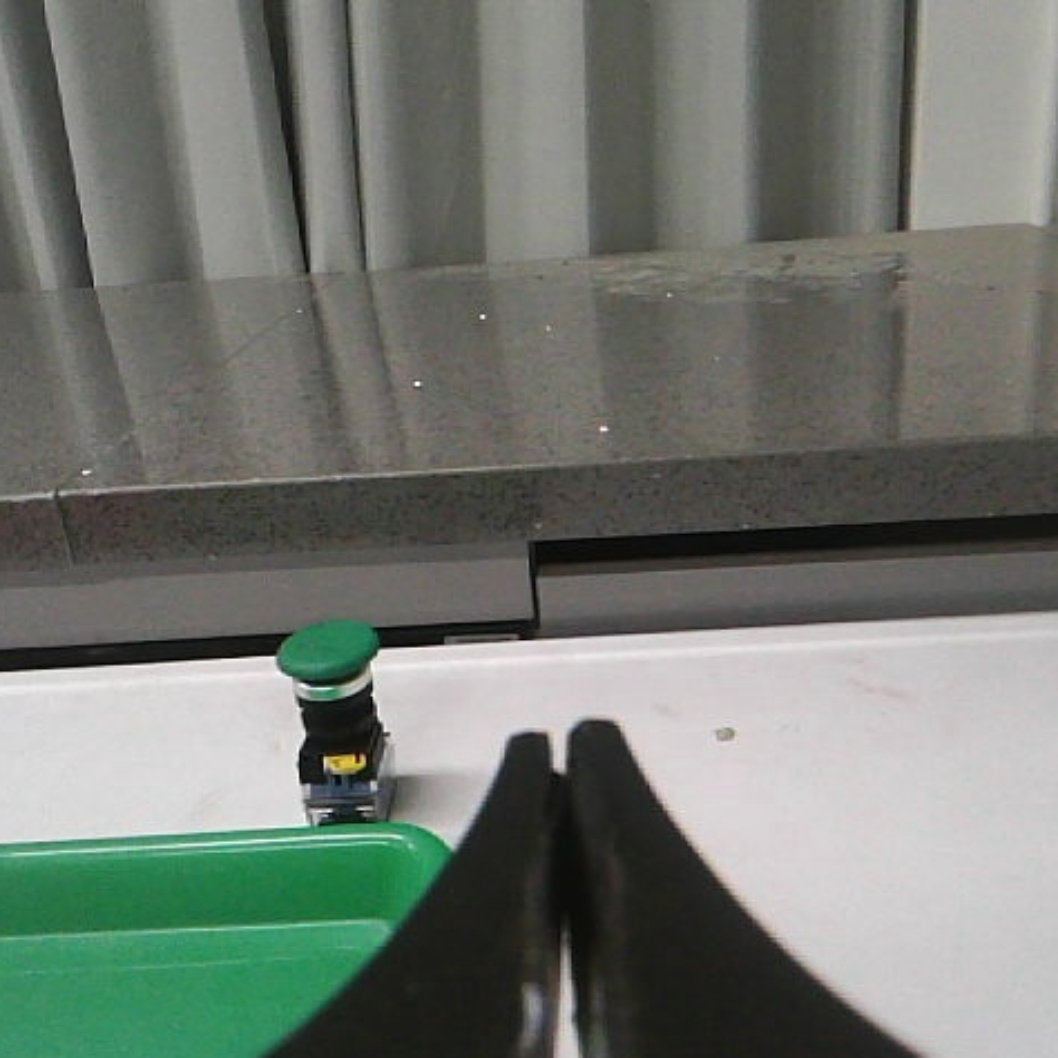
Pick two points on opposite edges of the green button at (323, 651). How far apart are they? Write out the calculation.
Actual size ≈ 3.7 cm
Endpoints: (277, 651), (376, 651)
Apparent size = 376 − 277 = 99 px
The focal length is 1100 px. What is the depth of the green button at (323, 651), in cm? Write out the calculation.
Depth = focal length × actual size / apparent size = 1100 × 3.7 / 99 = 41.1 cm
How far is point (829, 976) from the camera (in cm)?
35.1
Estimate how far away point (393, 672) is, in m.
0.546
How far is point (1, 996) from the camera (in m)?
0.367
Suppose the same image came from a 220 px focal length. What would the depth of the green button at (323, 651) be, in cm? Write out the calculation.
Depth = focal length × actual size / apparent size = 220 × 3.7 / 99 = 8.2 cm
